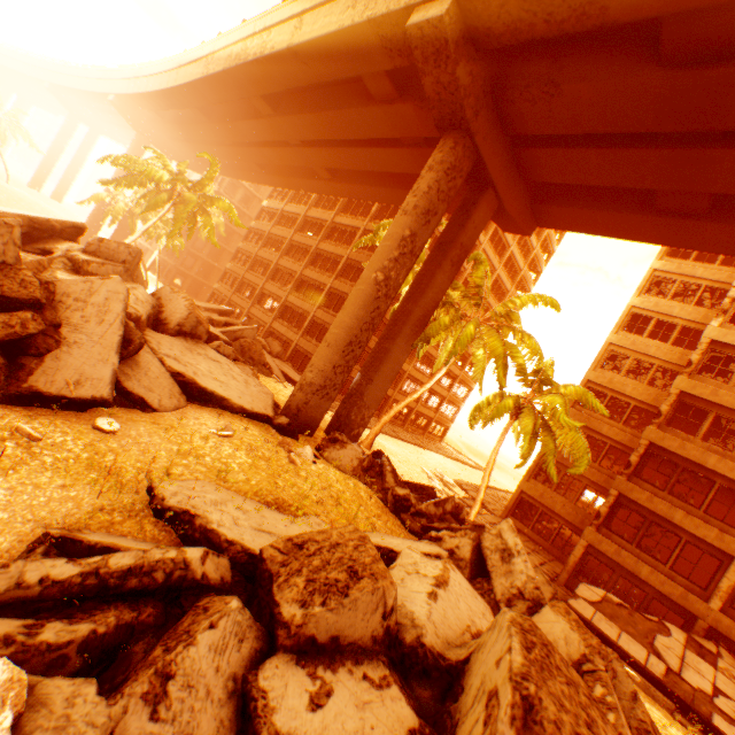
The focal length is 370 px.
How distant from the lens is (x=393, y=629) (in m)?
4.06

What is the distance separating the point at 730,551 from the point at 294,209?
4342cm

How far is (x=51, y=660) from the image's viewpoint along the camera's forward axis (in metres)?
3.16

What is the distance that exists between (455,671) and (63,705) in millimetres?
3420

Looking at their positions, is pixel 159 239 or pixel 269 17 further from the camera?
pixel 159 239

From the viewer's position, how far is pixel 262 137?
2895cm

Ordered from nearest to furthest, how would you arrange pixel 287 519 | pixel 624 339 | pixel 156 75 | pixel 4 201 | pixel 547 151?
pixel 287 519 → pixel 547 151 → pixel 624 339 → pixel 156 75 → pixel 4 201

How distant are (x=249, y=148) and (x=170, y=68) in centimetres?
828

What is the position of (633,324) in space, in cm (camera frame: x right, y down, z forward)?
(2029, -329, 2805)

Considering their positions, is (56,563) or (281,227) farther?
(281,227)

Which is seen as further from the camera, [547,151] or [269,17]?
[269,17]

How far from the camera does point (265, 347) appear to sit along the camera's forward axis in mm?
24078

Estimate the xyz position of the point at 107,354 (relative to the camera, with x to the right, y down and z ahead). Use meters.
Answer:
(-5.77, -0.29, 8.16)

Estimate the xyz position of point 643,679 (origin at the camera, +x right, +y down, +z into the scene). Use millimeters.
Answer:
(9518, 10745, 12664)

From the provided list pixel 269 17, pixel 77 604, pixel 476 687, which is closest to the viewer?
pixel 476 687

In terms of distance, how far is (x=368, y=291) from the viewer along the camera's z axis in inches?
564

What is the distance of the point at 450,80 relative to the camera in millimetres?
12828

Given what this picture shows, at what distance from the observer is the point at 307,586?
13.2 ft

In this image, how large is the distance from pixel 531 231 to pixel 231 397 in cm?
1745

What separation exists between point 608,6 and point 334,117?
14.9 metres

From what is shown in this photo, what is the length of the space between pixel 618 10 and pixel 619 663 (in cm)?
1498

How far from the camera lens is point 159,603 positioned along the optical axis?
399cm

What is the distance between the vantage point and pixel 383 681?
3707mm
